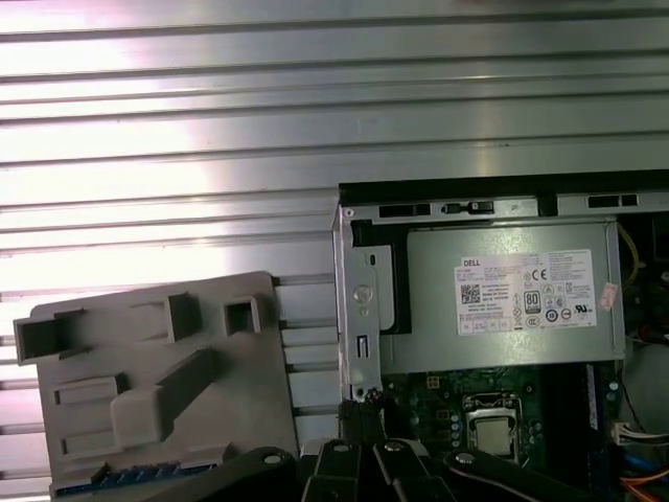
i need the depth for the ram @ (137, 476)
Roughly 35.0 centimetres from the viewpoint.
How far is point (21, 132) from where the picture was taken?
The depth is 37.8 centimetres.
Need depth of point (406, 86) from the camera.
38.5 centimetres or so.
